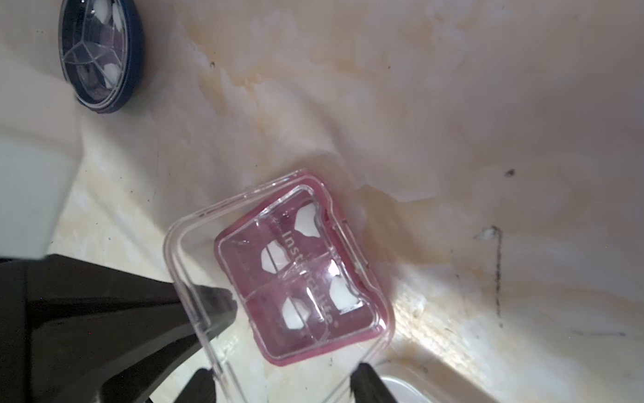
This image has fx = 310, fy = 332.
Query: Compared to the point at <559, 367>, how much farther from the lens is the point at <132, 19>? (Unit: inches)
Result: by 1.6 inches
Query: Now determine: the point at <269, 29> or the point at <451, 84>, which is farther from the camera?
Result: The point at <269, 29> is further away.
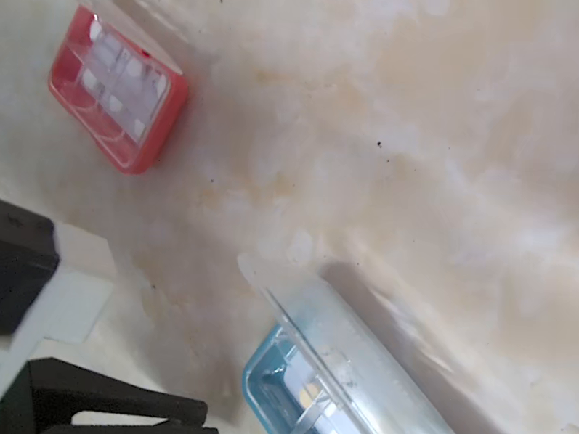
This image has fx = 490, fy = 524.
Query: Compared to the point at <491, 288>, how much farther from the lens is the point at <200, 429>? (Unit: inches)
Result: by 2.3 inches
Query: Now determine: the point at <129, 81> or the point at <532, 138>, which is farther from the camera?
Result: The point at <129, 81> is further away.
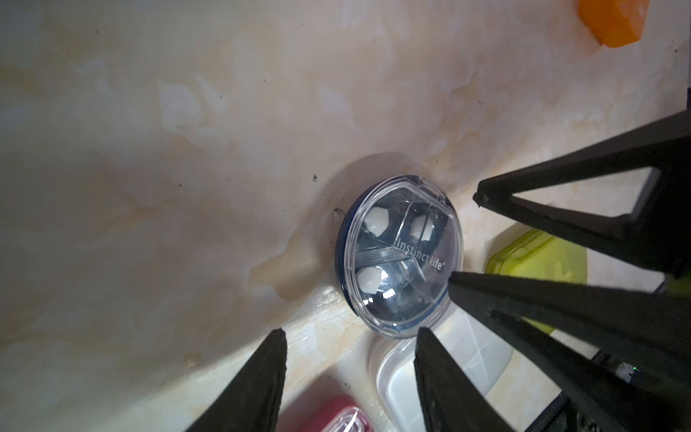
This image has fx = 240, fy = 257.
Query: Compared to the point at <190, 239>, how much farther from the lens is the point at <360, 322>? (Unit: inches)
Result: by 1.5 inches
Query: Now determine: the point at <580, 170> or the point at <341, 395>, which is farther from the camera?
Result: The point at <341, 395> is further away.
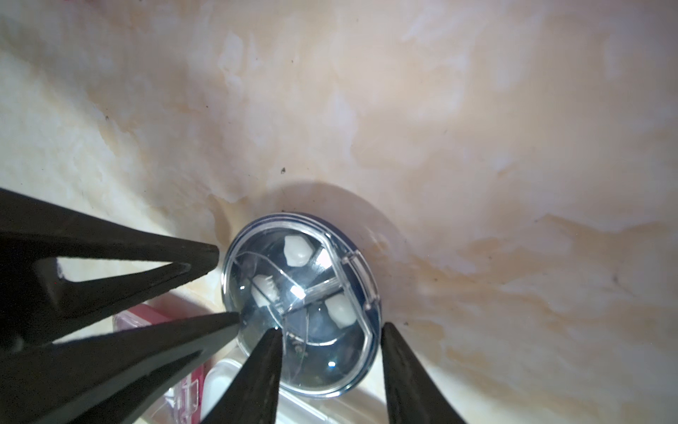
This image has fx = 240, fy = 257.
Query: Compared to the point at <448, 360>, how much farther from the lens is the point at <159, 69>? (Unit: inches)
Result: by 1.5 inches
